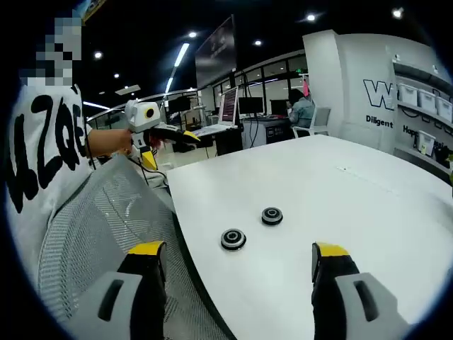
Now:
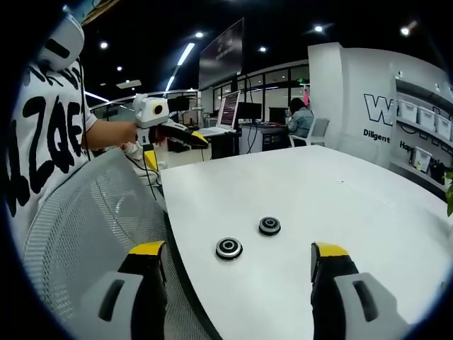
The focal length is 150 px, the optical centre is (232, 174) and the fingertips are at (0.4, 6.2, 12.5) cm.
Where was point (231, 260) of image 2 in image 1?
[235, 250]
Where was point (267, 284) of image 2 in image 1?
[270, 273]
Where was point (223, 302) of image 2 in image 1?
[229, 292]
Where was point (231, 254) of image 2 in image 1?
[235, 244]
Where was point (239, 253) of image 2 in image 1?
[243, 243]
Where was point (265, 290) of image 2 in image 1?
[269, 279]
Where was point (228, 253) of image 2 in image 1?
[232, 244]
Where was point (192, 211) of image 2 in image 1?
[198, 206]
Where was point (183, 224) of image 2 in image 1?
[190, 220]
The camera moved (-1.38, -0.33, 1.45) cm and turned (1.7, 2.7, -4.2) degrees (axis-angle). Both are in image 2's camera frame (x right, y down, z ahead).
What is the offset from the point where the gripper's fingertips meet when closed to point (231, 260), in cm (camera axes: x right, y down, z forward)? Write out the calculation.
In image 1: (235, 250)
Lens distortion: too large to triangulate
Depth ≈ 22.3 cm
Right of the camera ≈ -0.3 cm
Down from the camera ≈ 14.5 cm
From the fingertips = (right, down, depth) − fingertips = (-0.3, 14.5, 22.3) − (0.4, 6.2, 12.5) = (-0.7, 8.3, 9.8) cm
Between the fingers? no
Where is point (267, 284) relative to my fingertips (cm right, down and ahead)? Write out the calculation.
In image 1: (270, 273)
Lens distortion: too large to triangulate
Depth ≈ 17.6 cm
Right of the camera ≈ 5.1 cm
Down from the camera ≈ 16.4 cm
From the fingertips = (right, down, depth) − fingertips = (5.1, 16.4, 17.6) − (0.4, 6.2, 12.5) = (4.7, 10.2, 5.1) cm
Between the fingers? no
